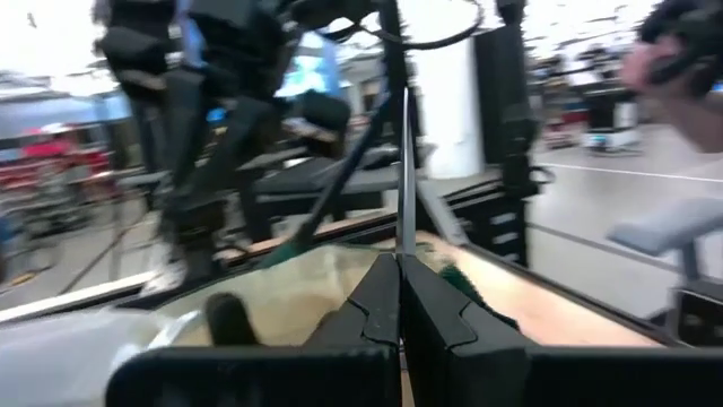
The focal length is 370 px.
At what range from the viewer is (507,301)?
1.266 feet

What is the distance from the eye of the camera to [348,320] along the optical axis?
0.067 m

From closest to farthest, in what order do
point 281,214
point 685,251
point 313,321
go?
point 313,321, point 685,251, point 281,214

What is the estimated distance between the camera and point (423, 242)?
1.906ft

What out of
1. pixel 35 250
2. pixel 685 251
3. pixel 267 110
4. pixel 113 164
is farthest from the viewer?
pixel 113 164

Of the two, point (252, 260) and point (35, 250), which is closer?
point (252, 260)

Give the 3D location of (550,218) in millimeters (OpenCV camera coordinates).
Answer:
(1447, 93, 2833)

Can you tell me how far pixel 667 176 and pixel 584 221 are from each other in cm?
137.4

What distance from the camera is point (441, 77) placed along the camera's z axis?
3.683 metres

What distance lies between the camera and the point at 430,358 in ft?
0.235

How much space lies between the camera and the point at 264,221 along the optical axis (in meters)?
0.903

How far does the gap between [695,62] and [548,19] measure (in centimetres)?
469.3

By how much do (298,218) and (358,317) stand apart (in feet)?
2.713

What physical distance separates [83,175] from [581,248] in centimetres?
545.2

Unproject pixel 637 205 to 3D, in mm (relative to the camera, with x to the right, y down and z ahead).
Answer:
(2112, -13, 2802)

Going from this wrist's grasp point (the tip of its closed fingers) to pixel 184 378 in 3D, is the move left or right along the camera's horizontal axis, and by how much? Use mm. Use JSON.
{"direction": "left", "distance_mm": 28}

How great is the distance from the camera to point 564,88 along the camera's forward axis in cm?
449.9

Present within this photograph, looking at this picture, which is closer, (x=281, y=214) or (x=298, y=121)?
(x=298, y=121)

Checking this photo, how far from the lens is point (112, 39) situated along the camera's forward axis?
0.850ft

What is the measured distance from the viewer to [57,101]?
14.204ft

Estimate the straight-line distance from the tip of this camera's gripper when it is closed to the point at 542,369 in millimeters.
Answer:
74

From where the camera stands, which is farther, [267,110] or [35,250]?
[35,250]

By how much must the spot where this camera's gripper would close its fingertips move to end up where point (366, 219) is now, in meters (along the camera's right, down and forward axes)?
(-0.007, 0.006, 0.591)

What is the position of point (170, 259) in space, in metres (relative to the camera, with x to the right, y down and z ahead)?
(-0.304, 0.082, 0.567)

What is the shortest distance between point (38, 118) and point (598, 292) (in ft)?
18.897

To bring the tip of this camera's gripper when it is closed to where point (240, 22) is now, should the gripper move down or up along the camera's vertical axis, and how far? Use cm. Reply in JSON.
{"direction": "up", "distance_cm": 13.6}

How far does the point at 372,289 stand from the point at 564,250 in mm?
2592
